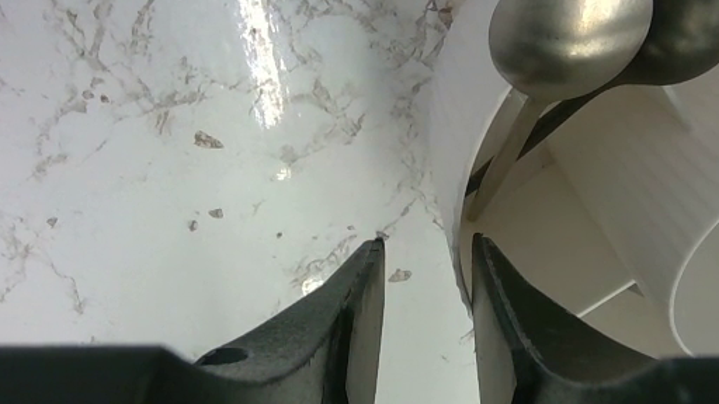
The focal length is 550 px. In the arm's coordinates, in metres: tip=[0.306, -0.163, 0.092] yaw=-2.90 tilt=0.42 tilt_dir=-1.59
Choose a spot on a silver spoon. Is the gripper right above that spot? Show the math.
Silver spoon: pixel (569, 24)
Where the gripper would land: (404, 134)
Offset right in the image ≈ 0.026 m
Offset up in the image ≈ 0.064 m
Image right, in the arm's axes = (cos(yaw), sin(yaw)) = (cos(-2.90), sin(-2.90)) = (-0.971, -0.239)
Image up, in the arm's axes = (-sin(yaw), cos(yaw)) = (0.239, -0.971)
Move = offset right × image right + offset up × image up = 0.026 × (-0.971, -0.239) + 0.064 × (0.239, -0.971) = (-0.010, -0.068) m
Goal = tip + move = (0.306, -0.163) + (-0.010, -0.068) = (0.296, -0.231) m
Distance to move = √((-0.010)² + (-0.068)²) = 0.069 m
Lined up (within 0.02 m)? 0.069 ≥ 0.02, so no
